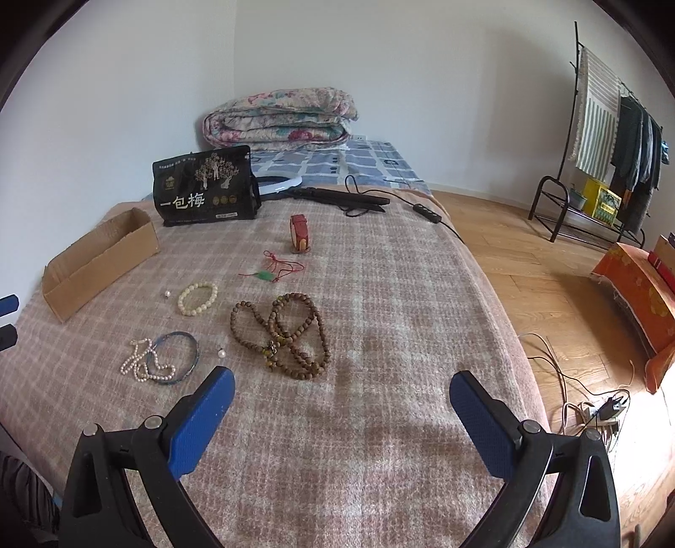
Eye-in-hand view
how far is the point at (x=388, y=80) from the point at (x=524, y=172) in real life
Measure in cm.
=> ~121.8 cm
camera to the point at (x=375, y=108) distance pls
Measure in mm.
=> Approximately 1323 mm.
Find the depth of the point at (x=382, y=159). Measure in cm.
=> I'd say 102.6 cm.
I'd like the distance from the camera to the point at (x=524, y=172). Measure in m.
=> Looks like 1.462 m.
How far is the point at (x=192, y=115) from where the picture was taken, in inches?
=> The depth is 35.4 in.
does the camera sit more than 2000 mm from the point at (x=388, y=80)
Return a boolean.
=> False
